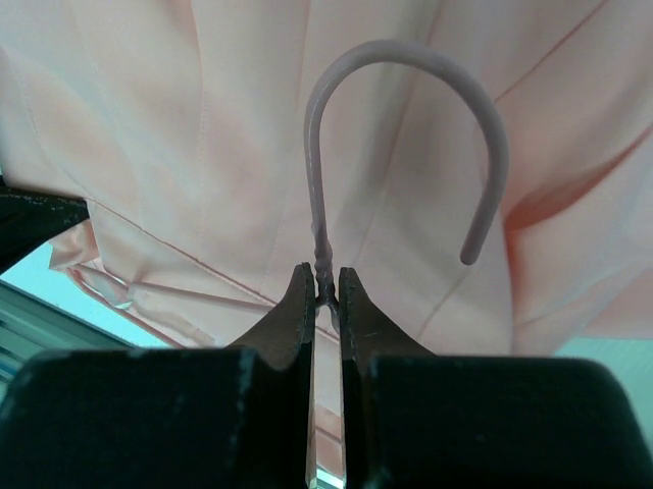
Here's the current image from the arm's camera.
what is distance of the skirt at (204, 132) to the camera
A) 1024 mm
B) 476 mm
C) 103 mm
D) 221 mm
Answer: D) 221 mm
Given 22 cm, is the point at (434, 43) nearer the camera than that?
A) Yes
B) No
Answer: A) Yes
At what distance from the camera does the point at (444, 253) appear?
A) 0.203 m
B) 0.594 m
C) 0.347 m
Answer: A) 0.203 m
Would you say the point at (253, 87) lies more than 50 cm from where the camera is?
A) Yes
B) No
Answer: B) No
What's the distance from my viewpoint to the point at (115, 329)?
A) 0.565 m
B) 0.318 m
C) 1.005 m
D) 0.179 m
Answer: B) 0.318 m
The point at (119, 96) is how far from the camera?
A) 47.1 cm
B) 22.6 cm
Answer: B) 22.6 cm
